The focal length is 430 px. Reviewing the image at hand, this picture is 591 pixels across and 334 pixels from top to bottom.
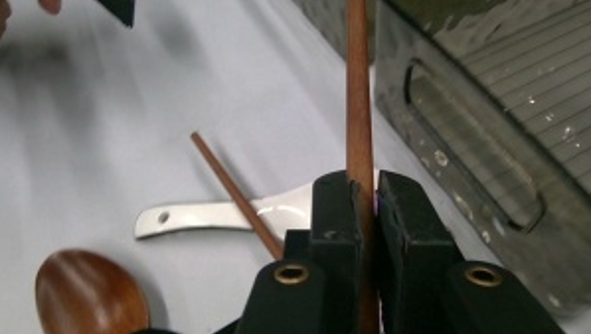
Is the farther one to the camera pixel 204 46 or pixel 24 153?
pixel 204 46

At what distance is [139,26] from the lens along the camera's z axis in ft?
1.052

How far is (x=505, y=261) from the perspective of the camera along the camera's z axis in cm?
18.5

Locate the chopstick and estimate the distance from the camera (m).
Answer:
(358,85), 0.125 m

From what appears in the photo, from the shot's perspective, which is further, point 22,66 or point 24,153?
point 22,66

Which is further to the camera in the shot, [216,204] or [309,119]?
[309,119]

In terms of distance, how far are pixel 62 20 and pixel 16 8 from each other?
0.155 ft

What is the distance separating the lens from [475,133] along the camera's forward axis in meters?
0.167

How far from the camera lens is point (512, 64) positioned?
0.253 meters

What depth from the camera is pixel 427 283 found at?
71mm

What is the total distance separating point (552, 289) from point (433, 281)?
0.122 meters

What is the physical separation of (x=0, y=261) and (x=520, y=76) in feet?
0.993

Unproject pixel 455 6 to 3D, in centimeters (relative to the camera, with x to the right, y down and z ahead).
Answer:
(8.6, -8.6, 22.6)

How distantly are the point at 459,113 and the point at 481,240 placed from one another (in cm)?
6.5

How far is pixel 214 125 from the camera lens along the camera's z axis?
0.259 meters

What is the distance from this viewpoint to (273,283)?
0.218ft

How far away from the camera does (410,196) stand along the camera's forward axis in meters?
0.085

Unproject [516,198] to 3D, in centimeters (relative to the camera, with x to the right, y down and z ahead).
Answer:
(8.4, 1.2, 15.8)
